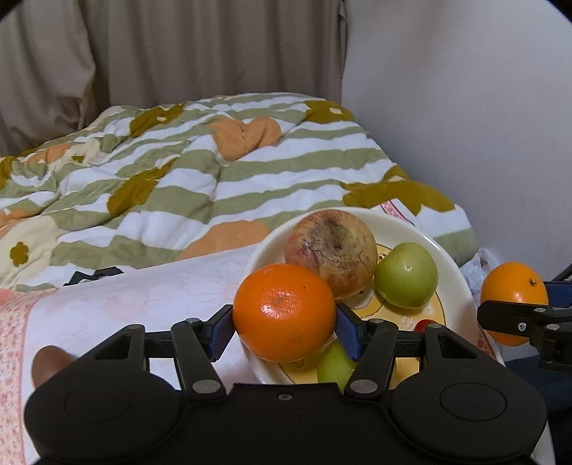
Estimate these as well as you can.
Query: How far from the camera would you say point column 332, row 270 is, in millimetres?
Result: 181 mm
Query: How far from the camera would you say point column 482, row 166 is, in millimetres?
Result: 536 mm
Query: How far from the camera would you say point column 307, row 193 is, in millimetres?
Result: 527 mm
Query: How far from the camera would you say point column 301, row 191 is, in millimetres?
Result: 538 mm
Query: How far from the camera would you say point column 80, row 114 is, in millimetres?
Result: 815 mm
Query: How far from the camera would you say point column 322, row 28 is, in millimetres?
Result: 905 mm
